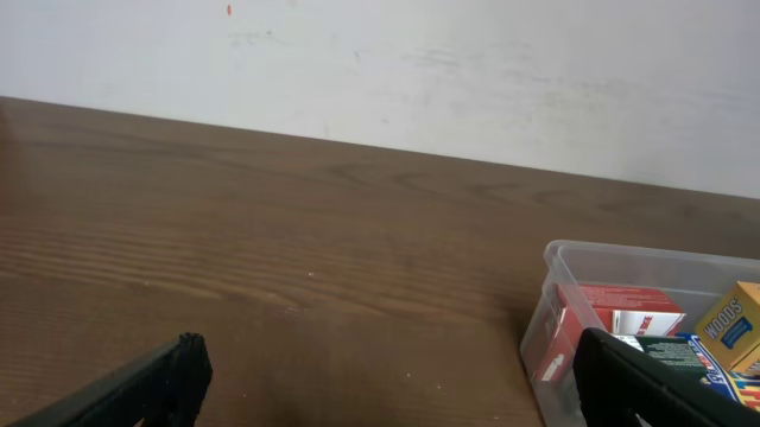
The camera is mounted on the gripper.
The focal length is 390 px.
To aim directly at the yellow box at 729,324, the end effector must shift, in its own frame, down.
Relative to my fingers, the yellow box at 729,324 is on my right.
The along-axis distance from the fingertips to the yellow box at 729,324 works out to 15.0 cm.
